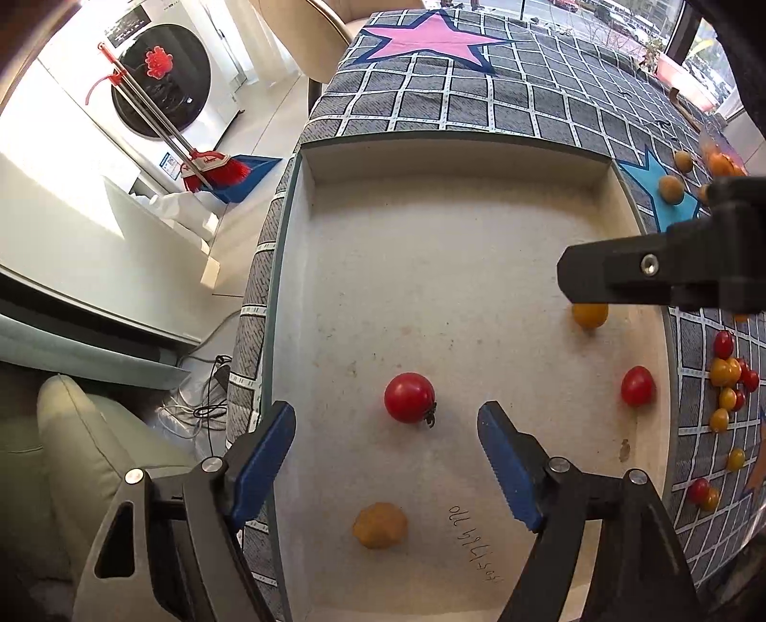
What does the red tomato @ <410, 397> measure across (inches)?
0.9 inches
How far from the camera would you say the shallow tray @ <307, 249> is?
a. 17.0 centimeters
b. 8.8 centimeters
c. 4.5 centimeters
a
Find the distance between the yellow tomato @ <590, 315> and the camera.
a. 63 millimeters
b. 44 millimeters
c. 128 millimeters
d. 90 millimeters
c
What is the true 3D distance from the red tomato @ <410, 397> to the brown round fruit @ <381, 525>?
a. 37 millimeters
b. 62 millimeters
b
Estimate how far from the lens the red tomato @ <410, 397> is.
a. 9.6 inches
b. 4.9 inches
b
